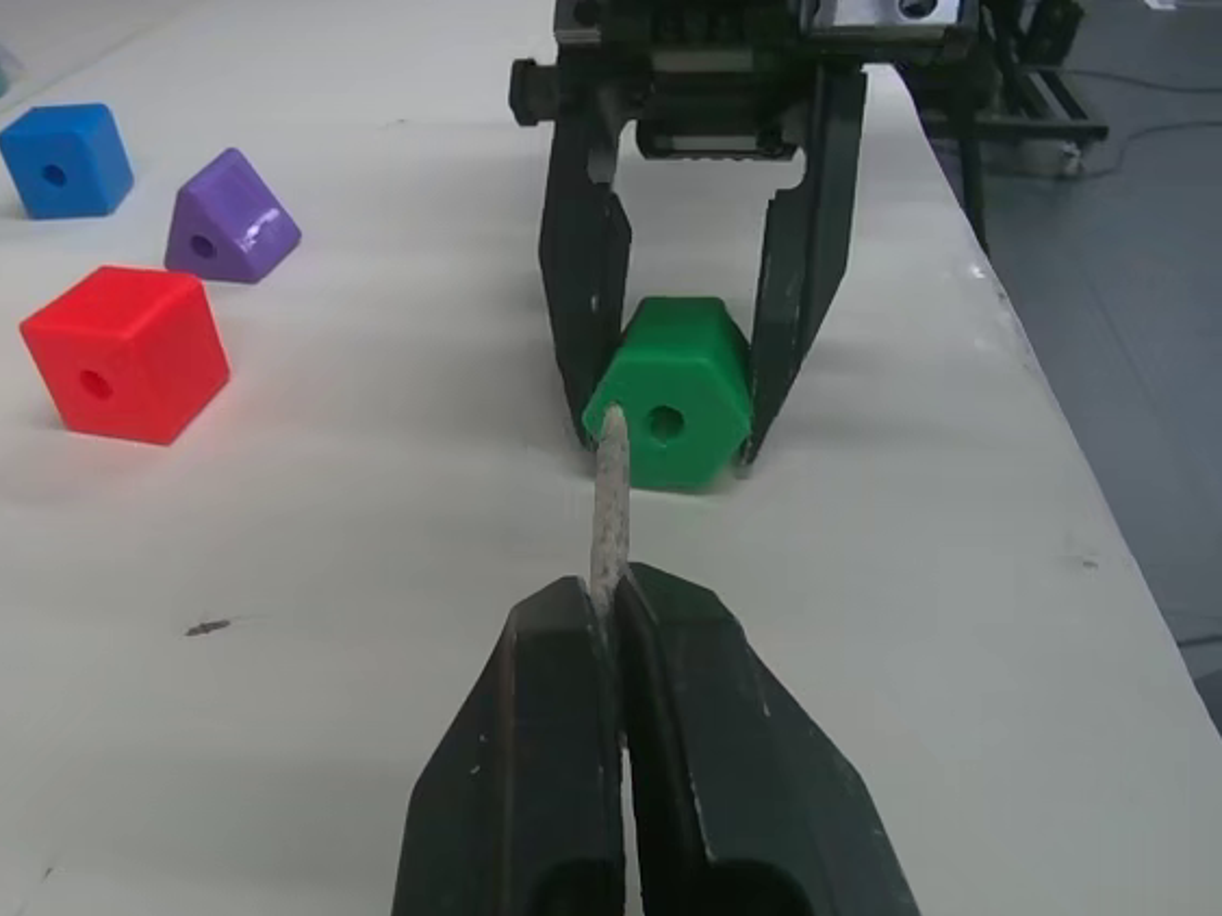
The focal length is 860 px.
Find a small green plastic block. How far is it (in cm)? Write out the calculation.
Pixel: (669, 389)
Edges: (668, 298), (668, 489)
Apparent size = 489 - 298 = 191 px
Physical size ≈ 3.9 cm
Depth = focal length × physical size / apparent size = 860 × 3.9 / 191 = 17.6 cm
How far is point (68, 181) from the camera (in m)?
0.283
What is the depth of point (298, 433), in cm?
19.6
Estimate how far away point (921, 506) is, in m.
0.168
